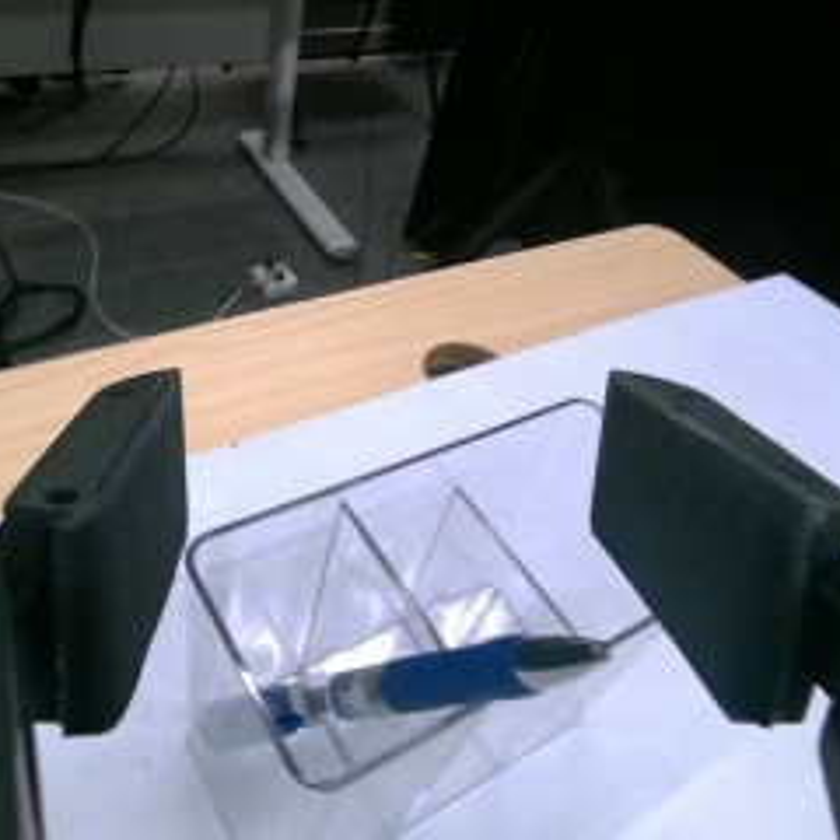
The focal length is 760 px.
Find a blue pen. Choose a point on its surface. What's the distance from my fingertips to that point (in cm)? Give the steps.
Where the fingertips would meet: at (407, 433), depth ≈ 11.2 cm
Blue pen: at (512, 666), depth ≈ 14.2 cm
Forward = object depth - fingertip depth = 14.2 - 11.2 = 3.0 cm
Right of the fingertips ≈ 2.2 cm
Down from the fingertips ≈ 4.4 cm
Straight-line distance = √(forward² + right² + down²) = √(3.0² + 2.2² + 4.4²) = 5.8 cm
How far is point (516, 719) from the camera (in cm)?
18.6
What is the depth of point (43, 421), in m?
0.344
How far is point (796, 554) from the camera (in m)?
0.074
